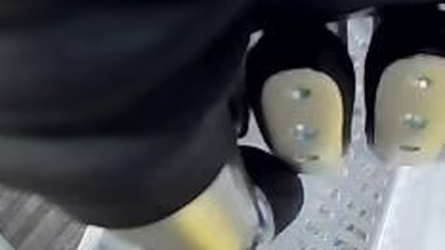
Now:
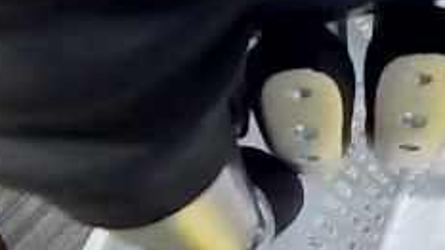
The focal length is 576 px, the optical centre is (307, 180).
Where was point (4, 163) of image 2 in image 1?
on the gripper
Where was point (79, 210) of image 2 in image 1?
on the gripper
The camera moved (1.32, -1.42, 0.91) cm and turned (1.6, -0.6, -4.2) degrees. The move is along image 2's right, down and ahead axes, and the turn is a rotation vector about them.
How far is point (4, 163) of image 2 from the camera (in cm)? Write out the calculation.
Same point in image 1: it moves with the camera, so can't triangulate
Estimated depth ≈ 7.0 cm
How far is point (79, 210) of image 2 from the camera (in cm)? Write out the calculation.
Same point in image 1: it moves with the camera, so can't triangulate
Estimated depth ≈ 8.1 cm
